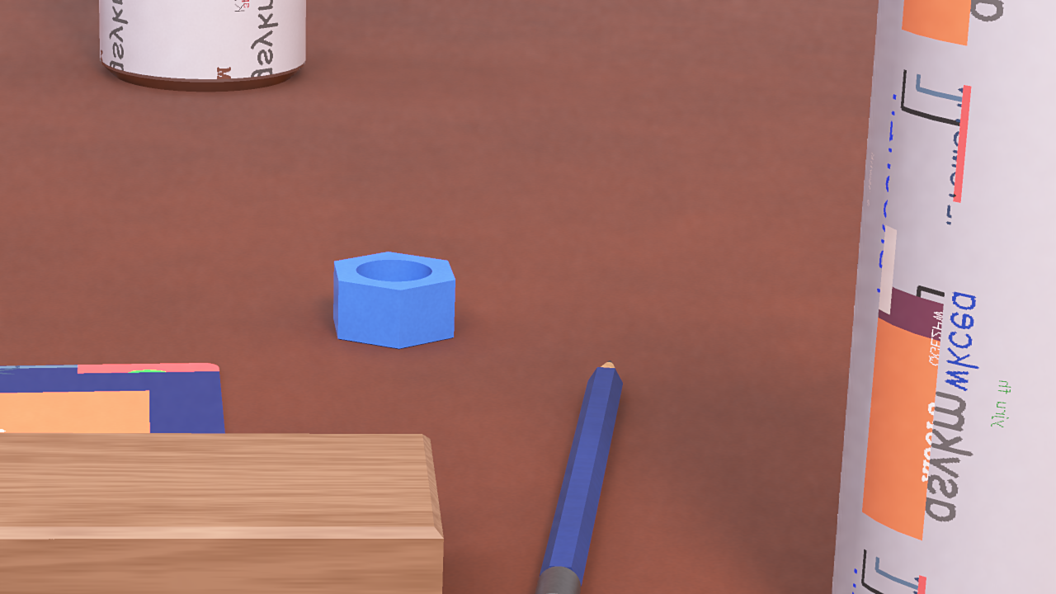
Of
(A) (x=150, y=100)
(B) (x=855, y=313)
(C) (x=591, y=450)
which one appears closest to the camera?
(B) (x=855, y=313)

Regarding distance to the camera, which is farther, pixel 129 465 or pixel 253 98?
pixel 253 98

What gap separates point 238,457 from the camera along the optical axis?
0.41 meters

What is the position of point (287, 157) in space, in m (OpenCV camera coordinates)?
(-0.068, -0.040, 0.692)

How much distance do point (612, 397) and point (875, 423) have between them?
126mm

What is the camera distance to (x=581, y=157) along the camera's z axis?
27.73 inches

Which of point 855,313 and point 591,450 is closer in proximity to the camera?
point 855,313

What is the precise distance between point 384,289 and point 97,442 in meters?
0.13

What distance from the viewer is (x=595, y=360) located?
530 mm

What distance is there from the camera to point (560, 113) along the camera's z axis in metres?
0.76

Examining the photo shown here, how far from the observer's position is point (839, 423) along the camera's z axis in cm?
49.7

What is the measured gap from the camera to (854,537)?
1.241ft

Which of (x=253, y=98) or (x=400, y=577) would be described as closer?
(x=400, y=577)

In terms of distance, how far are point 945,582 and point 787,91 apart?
449 mm

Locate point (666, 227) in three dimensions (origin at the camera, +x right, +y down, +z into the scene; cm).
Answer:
(3.6, -1.8, 63.5)

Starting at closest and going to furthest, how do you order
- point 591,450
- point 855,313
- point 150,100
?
point 855,313 < point 591,450 < point 150,100

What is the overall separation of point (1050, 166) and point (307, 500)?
12.9cm

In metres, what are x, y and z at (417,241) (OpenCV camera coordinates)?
(-0.028, -0.014, 0.614)

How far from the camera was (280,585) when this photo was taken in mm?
380

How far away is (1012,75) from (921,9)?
0.02 meters

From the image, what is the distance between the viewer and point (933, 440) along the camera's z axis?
360 millimetres

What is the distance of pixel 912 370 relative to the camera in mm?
360

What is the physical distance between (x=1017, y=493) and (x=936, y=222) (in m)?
0.04
